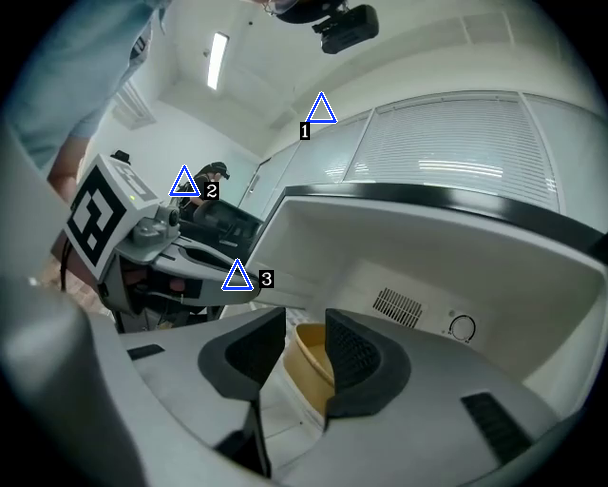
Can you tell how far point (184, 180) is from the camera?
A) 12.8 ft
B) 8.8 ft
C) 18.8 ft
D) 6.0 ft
B
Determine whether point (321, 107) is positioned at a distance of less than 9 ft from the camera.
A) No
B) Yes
B
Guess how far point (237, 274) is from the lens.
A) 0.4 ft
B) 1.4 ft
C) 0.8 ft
A
